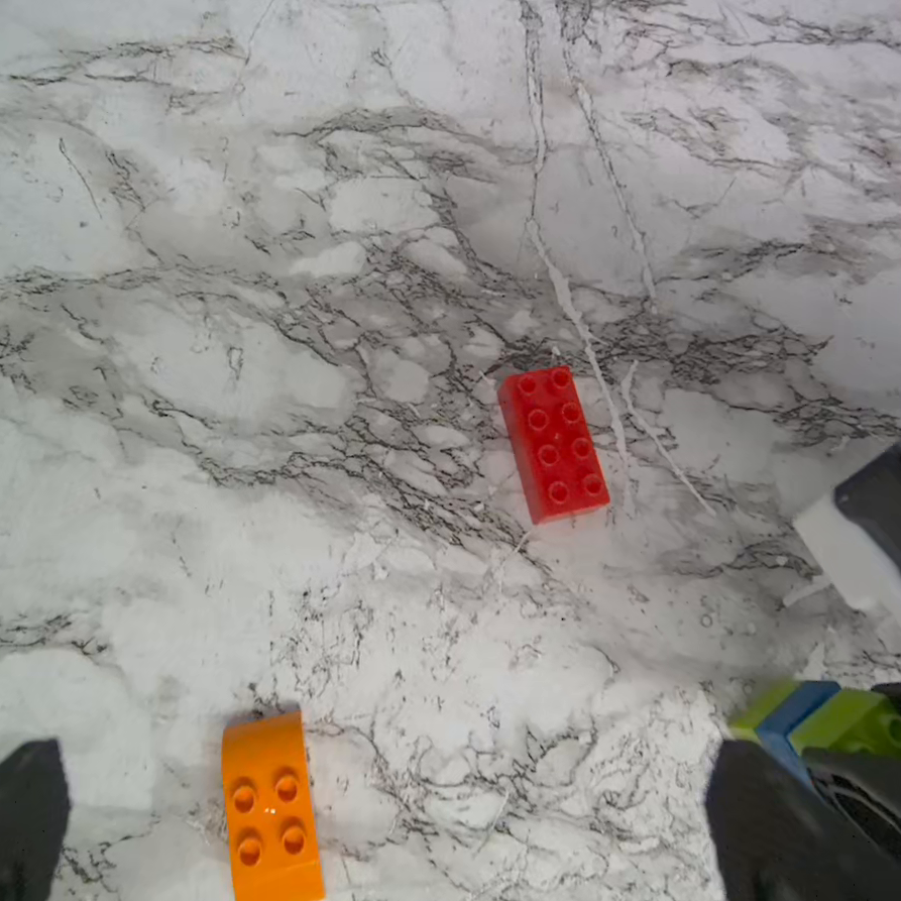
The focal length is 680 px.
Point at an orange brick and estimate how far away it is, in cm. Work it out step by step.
Location: (263, 749)
Endpoints: (227, 822), (312, 810)
Size in pixels = √((312 − 227)² + (822 − 810)²) = 86 px
True size ≈ 3.1 cm
Distance = focal length × true size / size in pixels = 680 × 3.1 / 86 = 24.5 cm
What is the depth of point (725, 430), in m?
0.328
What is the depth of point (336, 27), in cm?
39.2
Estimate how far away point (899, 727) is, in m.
0.227
